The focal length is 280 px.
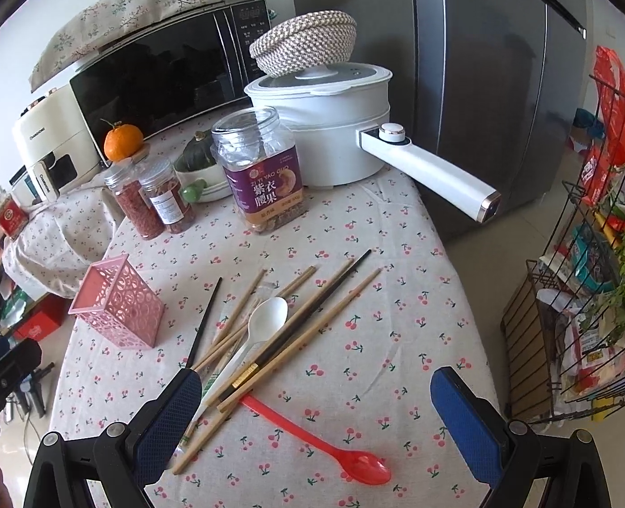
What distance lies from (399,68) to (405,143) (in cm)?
26.2

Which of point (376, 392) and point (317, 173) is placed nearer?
point (376, 392)

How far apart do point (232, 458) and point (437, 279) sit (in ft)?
0.968

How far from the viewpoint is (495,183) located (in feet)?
2.028

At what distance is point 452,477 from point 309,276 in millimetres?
270

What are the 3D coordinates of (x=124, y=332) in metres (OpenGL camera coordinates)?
(-0.218, -0.082, -0.255)

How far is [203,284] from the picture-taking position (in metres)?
0.347

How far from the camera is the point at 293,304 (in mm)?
309

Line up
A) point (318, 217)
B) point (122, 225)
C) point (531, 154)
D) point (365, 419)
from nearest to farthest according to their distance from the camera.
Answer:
1. point (365, 419)
2. point (318, 217)
3. point (122, 225)
4. point (531, 154)

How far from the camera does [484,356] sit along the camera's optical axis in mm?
228

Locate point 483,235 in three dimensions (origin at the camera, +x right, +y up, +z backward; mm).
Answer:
(529, 75, -741)

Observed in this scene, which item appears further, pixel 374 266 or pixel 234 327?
pixel 374 266

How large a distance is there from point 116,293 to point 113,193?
213 millimetres

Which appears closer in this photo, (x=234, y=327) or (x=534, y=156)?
(x=234, y=327)

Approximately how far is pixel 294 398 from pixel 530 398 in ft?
1.350

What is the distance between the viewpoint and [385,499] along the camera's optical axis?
0.152 meters

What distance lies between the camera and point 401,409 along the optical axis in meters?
0.209

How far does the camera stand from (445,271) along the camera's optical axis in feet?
1.015

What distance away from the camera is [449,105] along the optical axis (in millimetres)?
400

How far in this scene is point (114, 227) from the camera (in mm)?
568

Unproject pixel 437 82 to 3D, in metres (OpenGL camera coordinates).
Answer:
(0.211, 0.307, -0.376)

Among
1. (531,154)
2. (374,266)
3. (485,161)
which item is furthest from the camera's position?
(531,154)

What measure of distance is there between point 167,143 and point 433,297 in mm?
638
